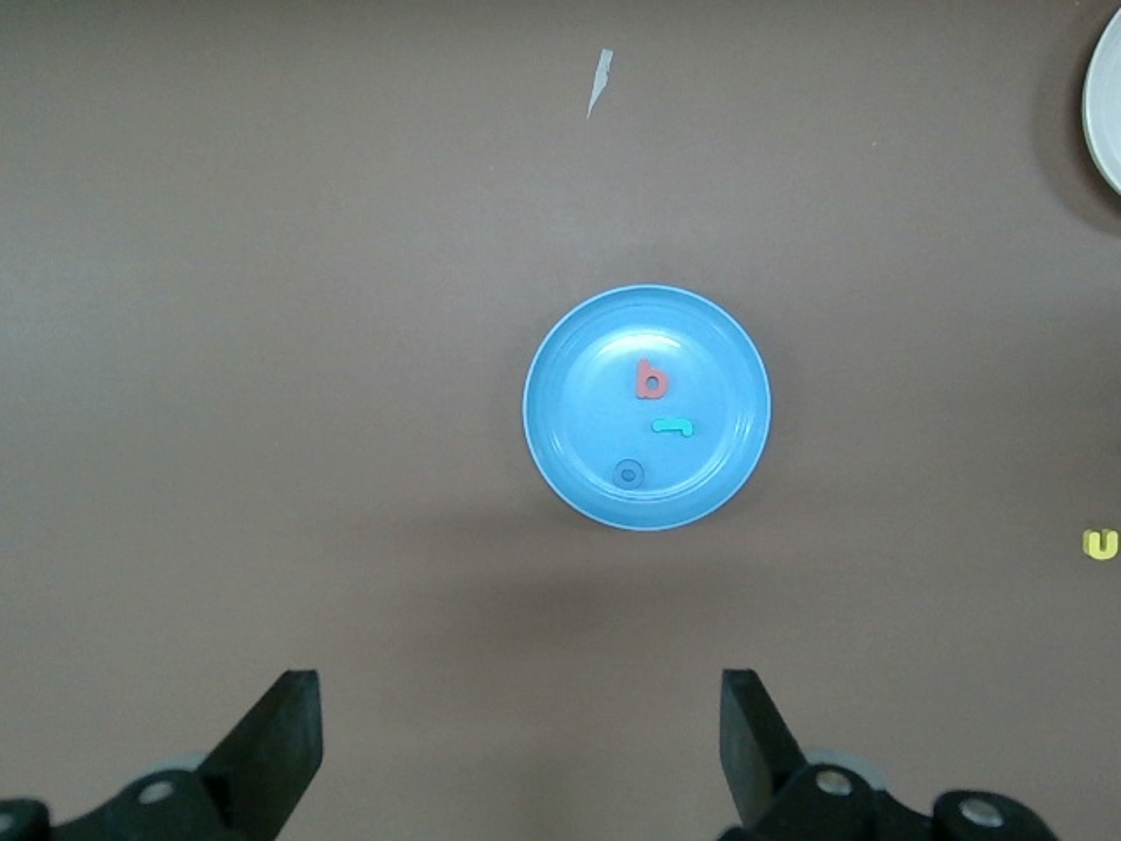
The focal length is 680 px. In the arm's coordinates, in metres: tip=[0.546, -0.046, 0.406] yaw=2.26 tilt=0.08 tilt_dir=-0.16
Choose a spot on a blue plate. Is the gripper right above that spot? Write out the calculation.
Blue plate: pixel (648, 393)
Going straight down, the gripper lands at: (581, 435)
Offset right in the picture ≈ 0.056 m
Offset up in the picture ≈ 0.034 m
Picture right, in the arm's axes = (cos(yaw), sin(yaw)) = (cos(2.26), sin(2.26)) = (-0.636, 0.772)
Picture up, in the arm's axes = (-sin(yaw), cos(yaw)) = (-0.772, -0.636)
Move = offset right · picture right + offset up · picture up = 0.056 · (-0.636, 0.772) + 0.034 · (-0.772, -0.636) = (-0.062, 0.022) m
New position = tip + move = (0.546, -0.046) + (-0.062, 0.022) = (0.484, -0.024) m
Distance to move = √((-0.062)² + 0.022²) = 0.066 m
Lined up (within 0.02 m)? 0.066 ≥ 0.02, so no
